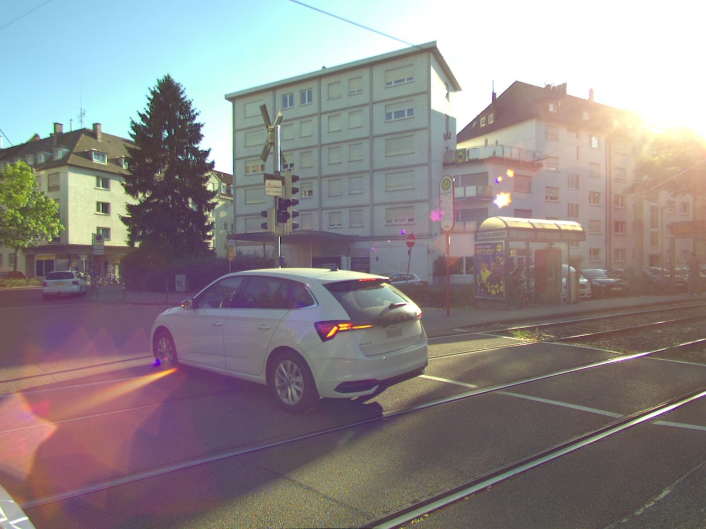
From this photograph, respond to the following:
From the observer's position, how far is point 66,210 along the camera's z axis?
44.8 m

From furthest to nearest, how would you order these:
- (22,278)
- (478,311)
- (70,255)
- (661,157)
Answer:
(70,255), (22,278), (661,157), (478,311)

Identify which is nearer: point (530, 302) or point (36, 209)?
point (530, 302)

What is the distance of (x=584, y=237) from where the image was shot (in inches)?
619

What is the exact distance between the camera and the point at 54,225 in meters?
43.0

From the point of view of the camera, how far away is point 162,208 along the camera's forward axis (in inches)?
1135

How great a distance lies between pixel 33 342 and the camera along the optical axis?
8.86m

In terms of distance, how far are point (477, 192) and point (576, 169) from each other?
1253 cm

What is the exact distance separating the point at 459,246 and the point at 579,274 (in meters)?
20.7

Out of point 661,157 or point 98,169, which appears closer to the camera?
point 661,157

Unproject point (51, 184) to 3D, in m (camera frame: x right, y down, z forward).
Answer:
(-32.61, -8.41, 46.18)

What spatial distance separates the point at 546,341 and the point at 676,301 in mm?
12007

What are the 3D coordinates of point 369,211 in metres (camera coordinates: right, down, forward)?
(1.43, -4.50, 38.60)

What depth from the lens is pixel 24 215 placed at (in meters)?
40.9

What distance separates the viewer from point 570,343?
8.01 meters

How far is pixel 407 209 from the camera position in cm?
3725

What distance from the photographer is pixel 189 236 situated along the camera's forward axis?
96.6 feet

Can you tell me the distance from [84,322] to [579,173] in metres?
44.4

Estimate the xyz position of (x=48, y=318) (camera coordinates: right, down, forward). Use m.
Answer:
(-9.95, 1.71, 13.92)

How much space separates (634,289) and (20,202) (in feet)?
158

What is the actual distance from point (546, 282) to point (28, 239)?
4725 centimetres

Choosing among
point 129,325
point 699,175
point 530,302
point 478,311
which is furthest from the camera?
point 699,175
